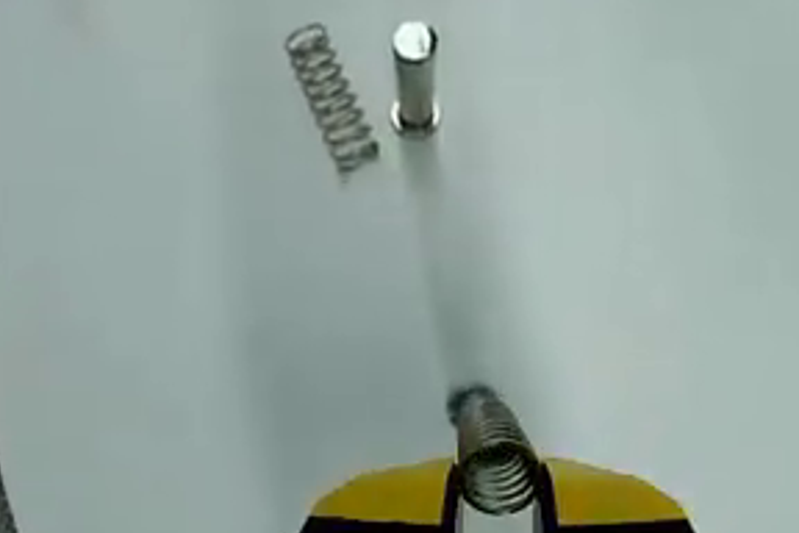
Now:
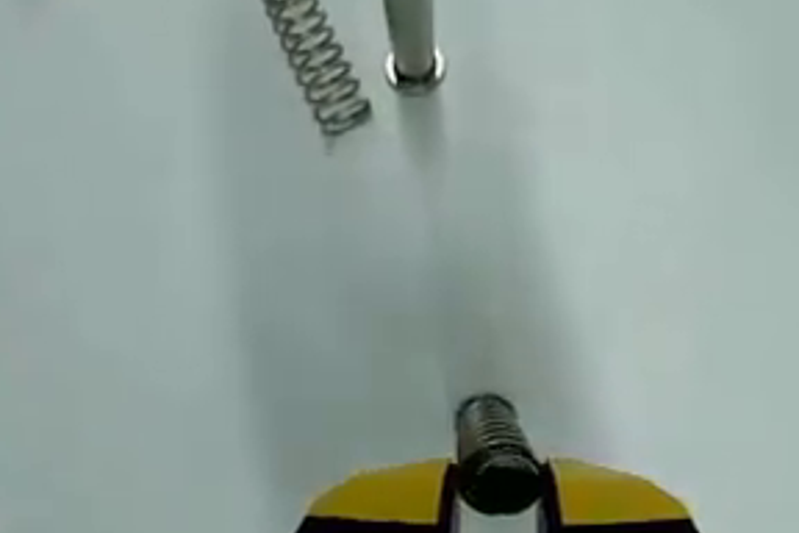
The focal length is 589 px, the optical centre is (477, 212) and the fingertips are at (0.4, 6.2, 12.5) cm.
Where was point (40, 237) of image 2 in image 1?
[75, 250]
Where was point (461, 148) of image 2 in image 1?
[456, 185]
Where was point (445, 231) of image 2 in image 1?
[440, 257]
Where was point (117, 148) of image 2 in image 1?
[151, 173]
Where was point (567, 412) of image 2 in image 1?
[550, 418]
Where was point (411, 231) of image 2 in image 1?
[409, 258]
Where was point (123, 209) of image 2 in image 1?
[156, 227]
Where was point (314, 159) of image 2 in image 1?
[327, 192]
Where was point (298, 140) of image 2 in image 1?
[313, 175]
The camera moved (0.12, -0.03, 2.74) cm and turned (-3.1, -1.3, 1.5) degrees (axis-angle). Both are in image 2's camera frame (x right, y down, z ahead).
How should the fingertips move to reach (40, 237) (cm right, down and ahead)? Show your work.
In image 1: (75, 250)
Lens distortion: too large to triangulate
Depth ~ 14.8 cm
Right of the camera ~ -13.8 cm
Down from the camera ~ 0.8 cm
From the fingertips = (right, down, depth) - fingertips = (-13.8, 0.8, 14.8) - (0.4, 6.2, 12.5) = (-14.2, -5.4, 2.3) cm
Is that point where the fingertips would close? no
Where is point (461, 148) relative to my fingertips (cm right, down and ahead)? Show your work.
In image 1: (456, 185)
Lens distortion: small
Without the rotation = (456, 185) rotated by (3.1, 1.3, -1.5) degrees = (468, 153)
Disparity in x = 468 - 461 = 7 px, too small to triangulate
Depth ~ 15.9 cm
Right of the camera = (x - centre x) * depth / focal length = (461 - 477) * 15.9 / 589 = -0.4 cm
Down from the camera = (y - centre y) * depth / focal length = (148 - 212) * 15.9 / 589 = -1.7 cm
From the fingertips = (right, down, depth) - fingertips = (-0.4, -1.7, 15.9) - (0.4, 6.2, 12.5) = (-0.8, -7.9, 3.4) cm
Is that point where the fingertips would close? no
